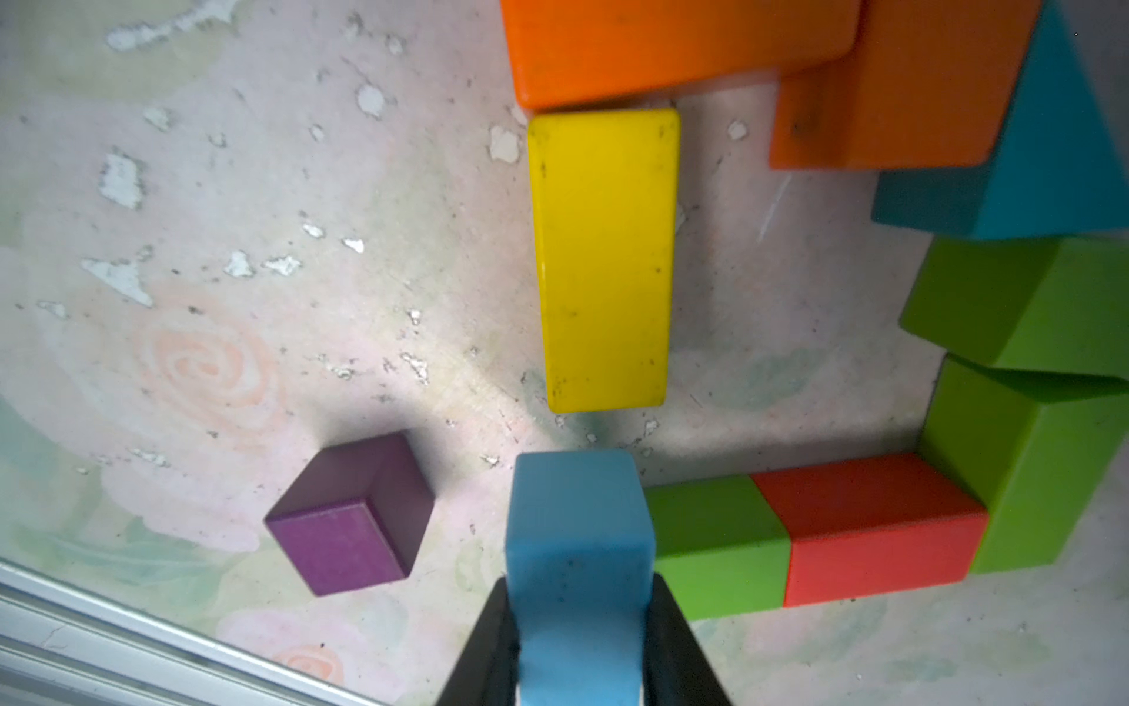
Q1. 0.05 m wide hole, the yellow brick at [601, 157] pass or not
A1. Yes.

Q2. What's the distance to the green brick at [723, 538] from the camera position, in m? Tell me briefly.
A2. The camera is 0.119 m from the green brick at [723, 538].

Q3. How far is the yellow brick at [601, 157] away from the purple cube at [347, 523], in m? Tell me briefly.
A3. I get 0.102 m.

Q4. Which is farther out, the light-blue block at [578, 530] or the purple cube at [347, 523]? Tell me briefly.
A4. Probably the purple cube.

